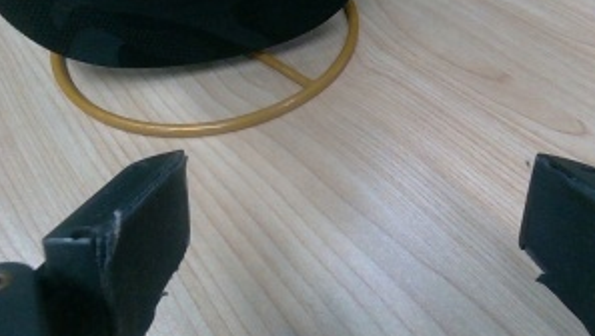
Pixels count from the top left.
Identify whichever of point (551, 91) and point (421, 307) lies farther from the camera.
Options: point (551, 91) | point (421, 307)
point (551, 91)
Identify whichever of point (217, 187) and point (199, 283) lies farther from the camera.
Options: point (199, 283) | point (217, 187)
point (217, 187)
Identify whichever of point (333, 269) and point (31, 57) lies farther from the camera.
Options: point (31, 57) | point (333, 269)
point (31, 57)
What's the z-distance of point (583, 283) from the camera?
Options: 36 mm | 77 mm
77 mm
